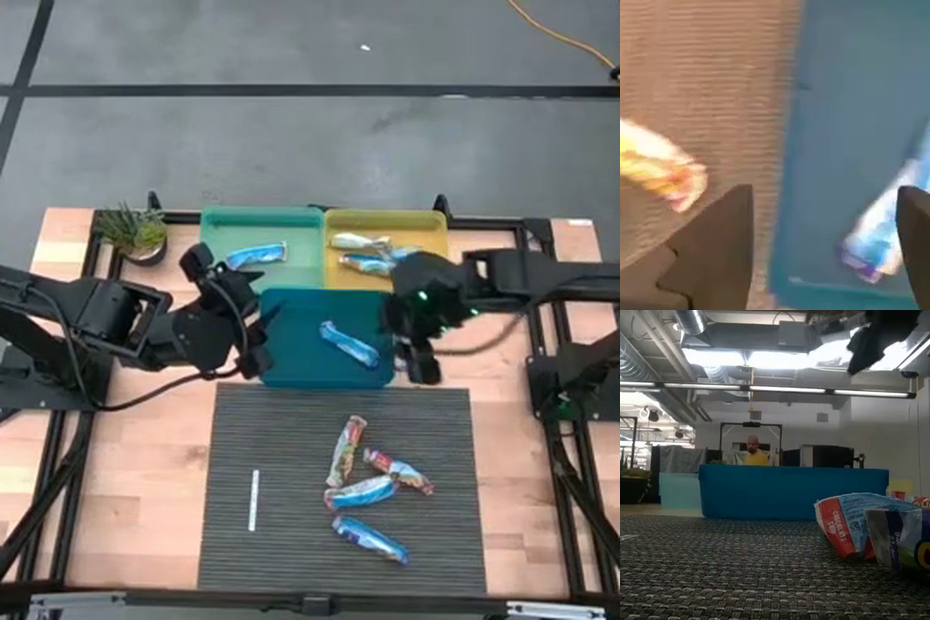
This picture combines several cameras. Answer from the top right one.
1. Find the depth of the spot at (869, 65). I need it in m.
Estimated at 0.332 metres.
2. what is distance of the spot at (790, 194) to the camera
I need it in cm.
That's 31.7 centimetres.
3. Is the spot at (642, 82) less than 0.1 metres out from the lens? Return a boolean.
false
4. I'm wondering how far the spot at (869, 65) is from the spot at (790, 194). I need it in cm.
I get 11.4 centimetres.
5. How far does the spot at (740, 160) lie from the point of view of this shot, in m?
It's about 0.322 metres away.
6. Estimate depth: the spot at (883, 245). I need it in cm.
About 28.6 centimetres from the camera.
